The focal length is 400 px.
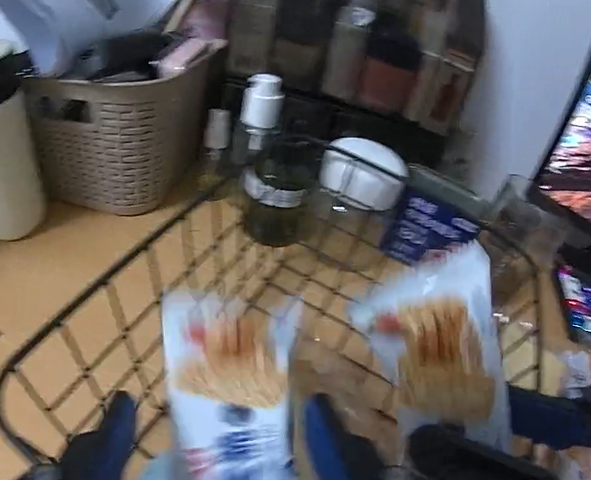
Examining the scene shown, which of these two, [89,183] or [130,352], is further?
[89,183]

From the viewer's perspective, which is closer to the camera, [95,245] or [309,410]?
[309,410]

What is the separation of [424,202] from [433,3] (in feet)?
0.683

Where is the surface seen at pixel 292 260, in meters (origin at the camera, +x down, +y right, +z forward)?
(0.019, -0.002, 0.362)

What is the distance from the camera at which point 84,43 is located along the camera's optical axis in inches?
9.49

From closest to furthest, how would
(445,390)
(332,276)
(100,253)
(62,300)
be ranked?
(445,390) < (62,300) < (100,253) < (332,276)

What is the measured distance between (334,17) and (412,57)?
8.0 centimetres

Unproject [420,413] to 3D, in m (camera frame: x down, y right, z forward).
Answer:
(0.063, 0.050, 0.134)

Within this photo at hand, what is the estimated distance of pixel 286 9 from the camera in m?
0.324

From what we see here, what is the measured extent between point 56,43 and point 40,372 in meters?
0.239

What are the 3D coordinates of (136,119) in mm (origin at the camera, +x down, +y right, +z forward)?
(-98, -120, 281)

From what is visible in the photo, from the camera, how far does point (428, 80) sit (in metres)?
0.346

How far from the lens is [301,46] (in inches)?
13.64

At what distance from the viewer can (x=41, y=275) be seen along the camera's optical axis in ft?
0.916

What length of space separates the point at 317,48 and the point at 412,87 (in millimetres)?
97

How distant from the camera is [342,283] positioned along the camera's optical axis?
0.357 meters

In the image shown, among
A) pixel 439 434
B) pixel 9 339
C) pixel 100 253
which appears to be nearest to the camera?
pixel 439 434

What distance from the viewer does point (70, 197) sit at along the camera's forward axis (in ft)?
1.113

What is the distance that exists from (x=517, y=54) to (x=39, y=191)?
0.584 metres

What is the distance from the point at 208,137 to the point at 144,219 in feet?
0.329

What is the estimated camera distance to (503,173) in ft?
1.729

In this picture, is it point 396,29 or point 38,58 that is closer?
point 38,58

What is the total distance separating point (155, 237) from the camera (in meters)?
0.184
